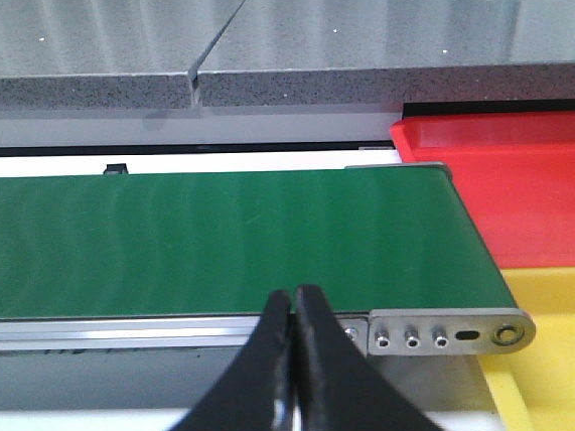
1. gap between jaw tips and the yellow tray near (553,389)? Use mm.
238 mm
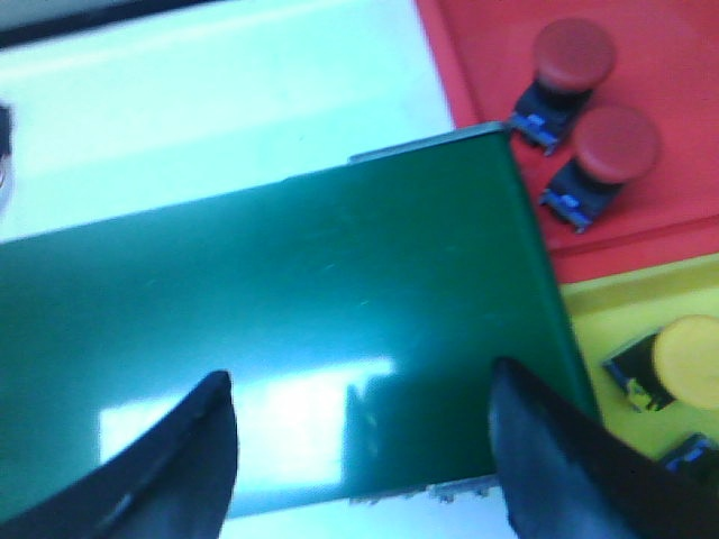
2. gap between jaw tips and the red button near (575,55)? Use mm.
217 mm
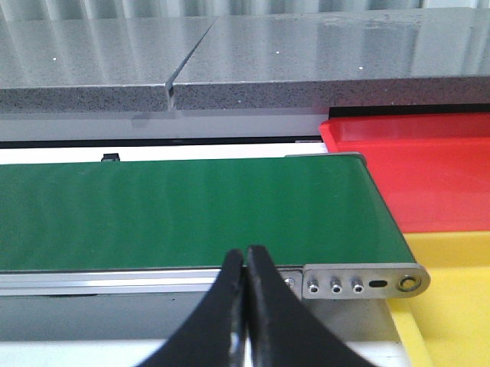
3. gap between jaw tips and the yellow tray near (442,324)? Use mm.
238 mm
